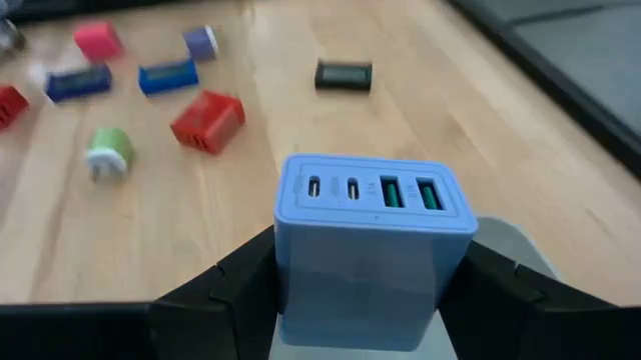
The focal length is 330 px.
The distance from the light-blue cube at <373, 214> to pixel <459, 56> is 396 mm.
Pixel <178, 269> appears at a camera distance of 243 mm.
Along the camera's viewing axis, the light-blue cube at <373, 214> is 71 mm out.
